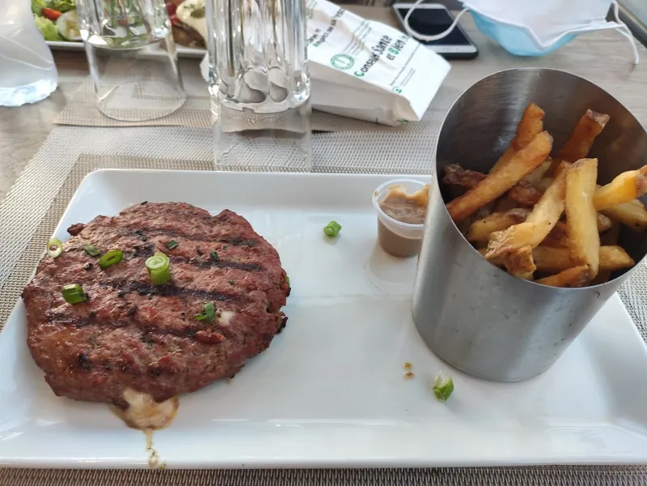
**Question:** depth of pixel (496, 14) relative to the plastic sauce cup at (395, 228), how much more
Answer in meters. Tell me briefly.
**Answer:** Estimated 0.201 m.

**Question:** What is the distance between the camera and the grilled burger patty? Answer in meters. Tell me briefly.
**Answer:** 0.299 m, roughly.

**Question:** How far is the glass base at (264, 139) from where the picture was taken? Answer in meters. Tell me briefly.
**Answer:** Looks like 0.459 m.

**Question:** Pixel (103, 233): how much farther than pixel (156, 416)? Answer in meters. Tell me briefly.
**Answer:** Around 0.049 m deeper.

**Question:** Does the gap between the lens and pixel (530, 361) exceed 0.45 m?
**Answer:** no

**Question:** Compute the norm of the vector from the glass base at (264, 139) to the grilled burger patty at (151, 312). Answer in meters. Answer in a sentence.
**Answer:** That's roughly 0.190 m.

